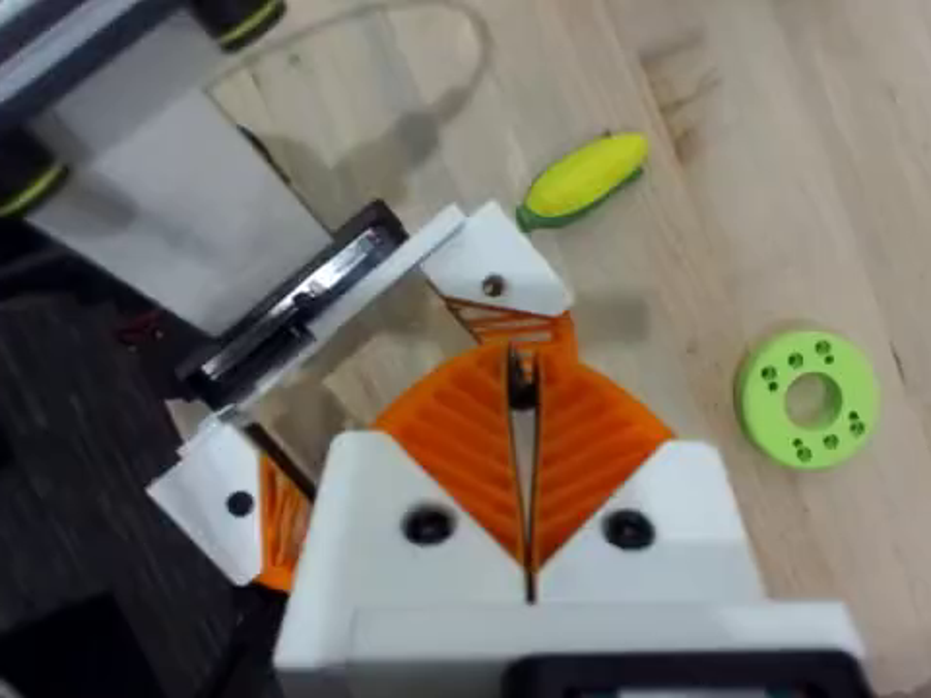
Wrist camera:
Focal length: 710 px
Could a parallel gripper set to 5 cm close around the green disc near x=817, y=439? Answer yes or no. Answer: No.
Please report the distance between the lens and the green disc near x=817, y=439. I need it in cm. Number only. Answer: 45.2
